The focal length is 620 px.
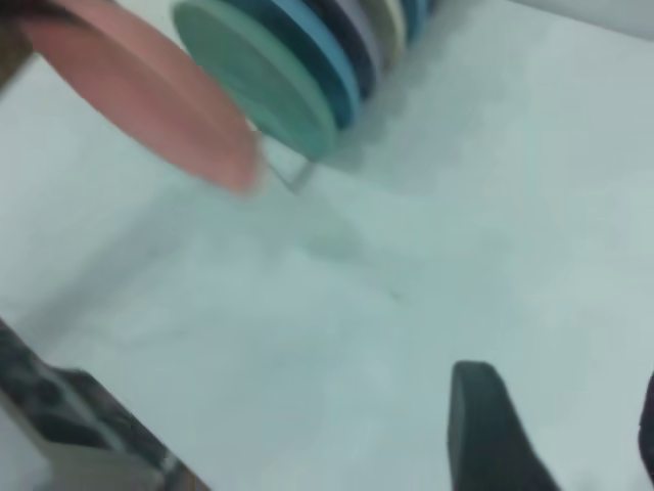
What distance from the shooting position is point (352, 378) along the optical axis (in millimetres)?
562

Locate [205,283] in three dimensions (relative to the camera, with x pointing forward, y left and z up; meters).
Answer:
(0.658, 0.122, -0.035)

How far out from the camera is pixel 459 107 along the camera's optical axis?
630 millimetres

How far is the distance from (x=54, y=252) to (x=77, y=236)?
34 millimetres

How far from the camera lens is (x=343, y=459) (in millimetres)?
538

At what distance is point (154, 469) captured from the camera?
0.598 metres

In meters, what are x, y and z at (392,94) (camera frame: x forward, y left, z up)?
(0.665, -0.076, 0.167)

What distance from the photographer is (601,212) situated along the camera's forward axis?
0.539 metres

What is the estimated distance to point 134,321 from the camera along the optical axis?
672 mm

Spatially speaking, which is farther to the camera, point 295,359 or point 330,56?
point 295,359

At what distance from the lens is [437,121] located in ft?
2.077

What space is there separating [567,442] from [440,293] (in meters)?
0.158

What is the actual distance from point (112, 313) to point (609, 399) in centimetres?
49.6

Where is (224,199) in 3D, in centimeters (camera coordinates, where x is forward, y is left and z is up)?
(69.3, 10.8, 5.7)

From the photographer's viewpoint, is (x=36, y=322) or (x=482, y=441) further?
(x=36, y=322)

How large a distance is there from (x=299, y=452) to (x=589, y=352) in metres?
0.258

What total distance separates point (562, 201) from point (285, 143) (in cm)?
29.2

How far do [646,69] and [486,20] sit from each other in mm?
167

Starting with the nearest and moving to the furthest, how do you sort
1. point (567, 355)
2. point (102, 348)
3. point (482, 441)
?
point (482, 441), point (567, 355), point (102, 348)

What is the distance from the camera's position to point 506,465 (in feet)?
0.288

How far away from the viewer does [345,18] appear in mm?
521

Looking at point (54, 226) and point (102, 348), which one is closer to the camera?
point (102, 348)

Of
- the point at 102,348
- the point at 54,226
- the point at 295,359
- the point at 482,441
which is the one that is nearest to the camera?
the point at 482,441
